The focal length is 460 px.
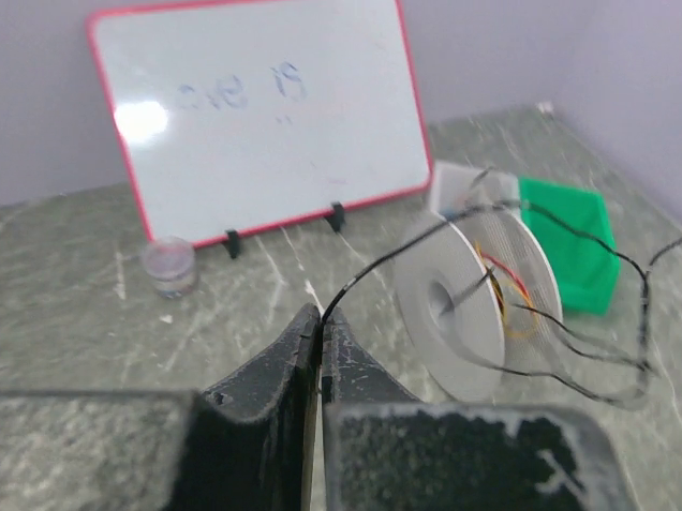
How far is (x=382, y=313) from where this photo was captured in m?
0.589

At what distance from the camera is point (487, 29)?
2.564ft

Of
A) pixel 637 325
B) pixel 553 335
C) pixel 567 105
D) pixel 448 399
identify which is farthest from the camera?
pixel 567 105

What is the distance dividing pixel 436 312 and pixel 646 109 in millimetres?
615

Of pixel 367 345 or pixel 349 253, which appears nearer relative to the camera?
pixel 367 345

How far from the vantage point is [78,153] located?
65.8 centimetres

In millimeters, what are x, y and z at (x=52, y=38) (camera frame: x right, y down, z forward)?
(-343, -259, 548)

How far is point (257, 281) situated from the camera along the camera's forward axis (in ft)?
1.990

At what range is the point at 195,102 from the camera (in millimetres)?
594

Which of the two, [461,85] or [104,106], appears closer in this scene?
[104,106]

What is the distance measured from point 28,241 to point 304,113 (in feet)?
1.350

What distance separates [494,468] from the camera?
0.102ft

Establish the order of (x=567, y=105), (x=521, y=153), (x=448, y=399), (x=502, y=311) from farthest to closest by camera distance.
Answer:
1. (x=567, y=105)
2. (x=521, y=153)
3. (x=448, y=399)
4. (x=502, y=311)

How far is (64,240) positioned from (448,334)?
0.520 metres

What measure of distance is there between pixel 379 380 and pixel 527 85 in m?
0.969

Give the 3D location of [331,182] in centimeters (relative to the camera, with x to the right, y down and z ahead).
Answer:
(-1.3, -10.4, 66.3)

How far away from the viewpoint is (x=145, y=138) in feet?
1.897

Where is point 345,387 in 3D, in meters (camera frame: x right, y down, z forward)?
(0.001, 0.023, 0.081)

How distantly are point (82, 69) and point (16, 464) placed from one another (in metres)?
0.680

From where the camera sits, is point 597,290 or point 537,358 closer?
point 537,358

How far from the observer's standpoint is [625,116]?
837 mm

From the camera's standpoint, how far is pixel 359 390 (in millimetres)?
80

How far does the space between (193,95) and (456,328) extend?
43.2 cm
